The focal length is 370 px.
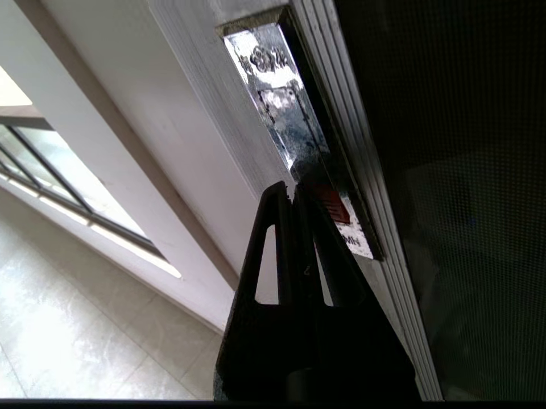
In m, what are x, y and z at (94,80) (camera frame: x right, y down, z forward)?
(-0.359, -0.250, 0.719)

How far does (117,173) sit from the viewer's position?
3.165ft

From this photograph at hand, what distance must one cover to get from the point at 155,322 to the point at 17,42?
5.375 ft

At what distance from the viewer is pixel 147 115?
27.35 inches

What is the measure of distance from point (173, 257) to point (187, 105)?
77.4cm

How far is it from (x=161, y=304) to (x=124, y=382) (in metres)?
0.441

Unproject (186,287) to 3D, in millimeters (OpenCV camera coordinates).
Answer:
(-358, 340, 1495)

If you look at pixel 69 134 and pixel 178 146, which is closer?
pixel 178 146

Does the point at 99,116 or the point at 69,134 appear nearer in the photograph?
the point at 99,116

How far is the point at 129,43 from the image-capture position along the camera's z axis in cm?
55.8

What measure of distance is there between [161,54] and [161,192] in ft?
1.374

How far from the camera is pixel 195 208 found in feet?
2.924

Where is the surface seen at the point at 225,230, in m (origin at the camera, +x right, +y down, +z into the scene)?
(-0.115, 0.062, 0.877)

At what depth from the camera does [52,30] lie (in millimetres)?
653

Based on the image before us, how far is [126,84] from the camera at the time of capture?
2.161ft

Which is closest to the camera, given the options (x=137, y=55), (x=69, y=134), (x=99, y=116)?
(x=137, y=55)

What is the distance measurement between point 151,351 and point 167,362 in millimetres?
124

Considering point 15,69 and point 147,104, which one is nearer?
point 147,104

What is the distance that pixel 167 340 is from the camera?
194.3 cm

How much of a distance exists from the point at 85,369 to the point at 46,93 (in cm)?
158.7

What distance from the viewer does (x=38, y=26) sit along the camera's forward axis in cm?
64.2

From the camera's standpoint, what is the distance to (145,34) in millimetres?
509

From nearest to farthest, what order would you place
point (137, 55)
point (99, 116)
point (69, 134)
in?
point (137, 55) < point (99, 116) < point (69, 134)
